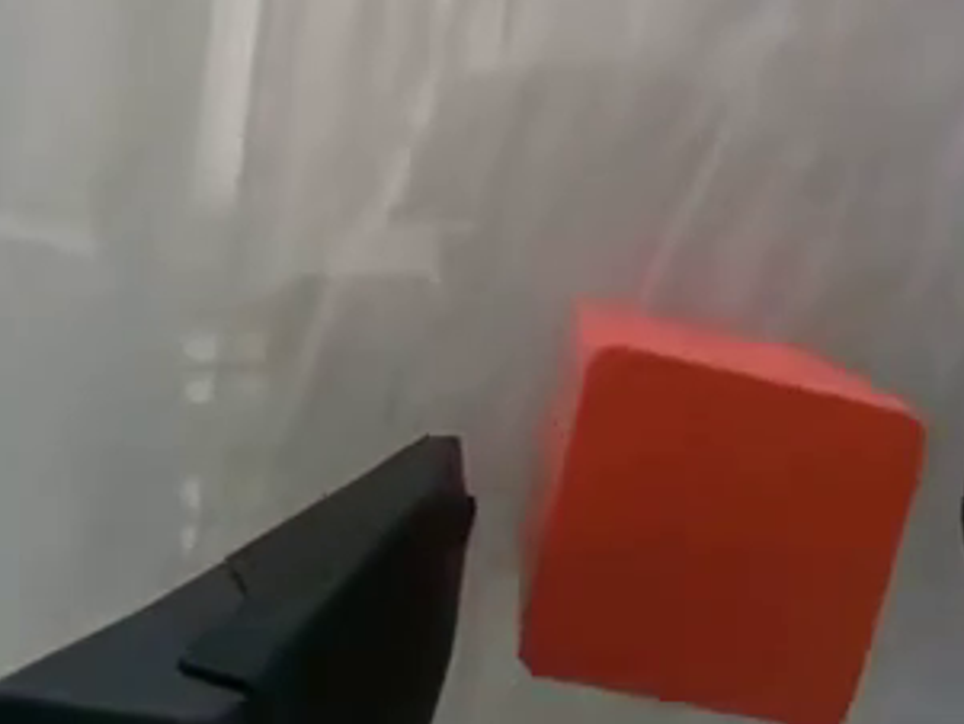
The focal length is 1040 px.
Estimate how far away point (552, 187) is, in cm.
11.5
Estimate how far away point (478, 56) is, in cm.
11.3
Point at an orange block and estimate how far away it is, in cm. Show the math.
Position in the image: (735, 462)
Edges: (545, 485), (893, 560)
Span in the image = sqrt((893 - 545)^2 + (560 - 485)^2) = 356 px
Actual span ≈ 3.0 cm
Depth = focal length * actual span / span in the image = 1040 * 3.0 / 356 = 8.8 cm
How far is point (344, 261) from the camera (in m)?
0.115
